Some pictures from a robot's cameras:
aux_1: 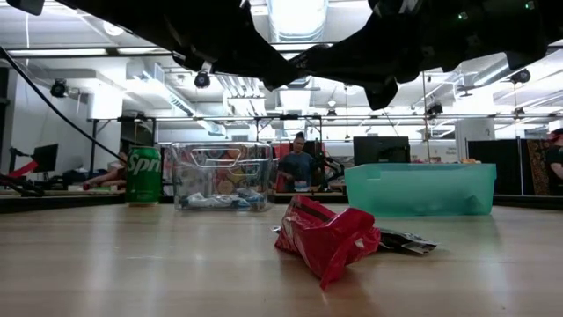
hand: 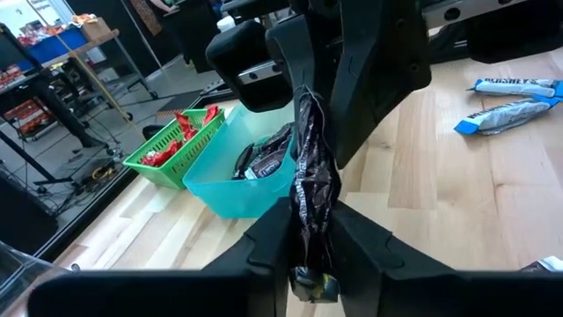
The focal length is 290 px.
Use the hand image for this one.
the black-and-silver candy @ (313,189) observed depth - 9.6 centimeters
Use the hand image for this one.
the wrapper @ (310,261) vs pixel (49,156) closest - The wrapper @ (310,261)
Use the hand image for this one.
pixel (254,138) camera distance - 45.1 centimeters
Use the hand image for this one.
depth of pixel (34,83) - 269.0 centimeters
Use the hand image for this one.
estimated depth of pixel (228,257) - 6.3 centimeters
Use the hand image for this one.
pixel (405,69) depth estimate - 14.3 centimeters
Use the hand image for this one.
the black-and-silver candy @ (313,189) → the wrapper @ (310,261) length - 2.3 centimeters
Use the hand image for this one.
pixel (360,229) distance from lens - 7.8 centimeters
